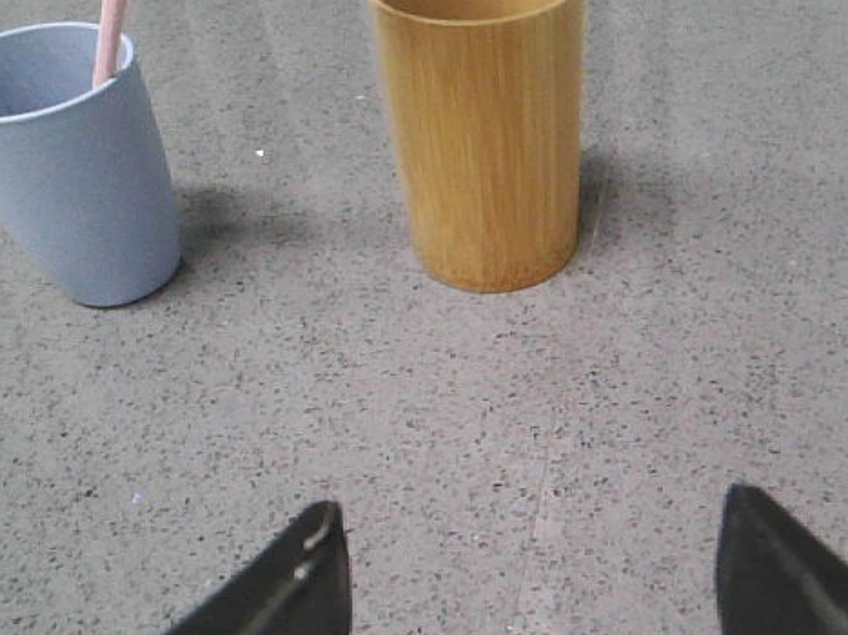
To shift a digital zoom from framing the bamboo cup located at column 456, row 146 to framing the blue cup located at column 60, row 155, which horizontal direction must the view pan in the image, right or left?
Left
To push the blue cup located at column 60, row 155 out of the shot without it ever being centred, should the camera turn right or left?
Right
